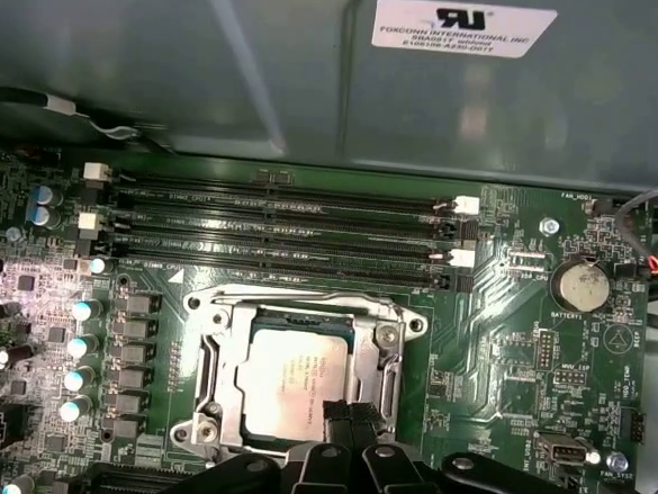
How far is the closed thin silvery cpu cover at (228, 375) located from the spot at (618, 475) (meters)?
around 0.166 meters
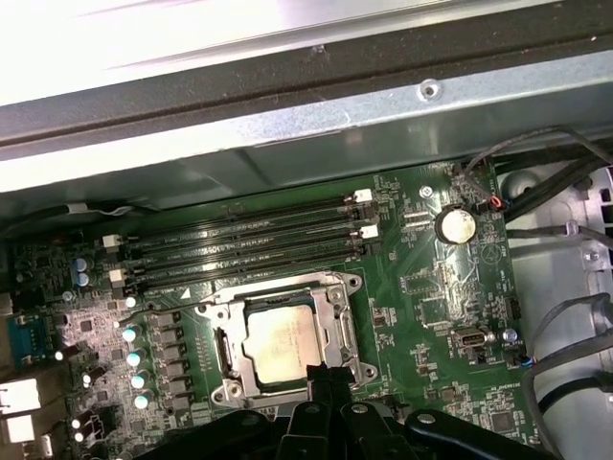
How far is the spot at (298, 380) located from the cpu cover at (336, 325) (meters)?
around 0.040 meters
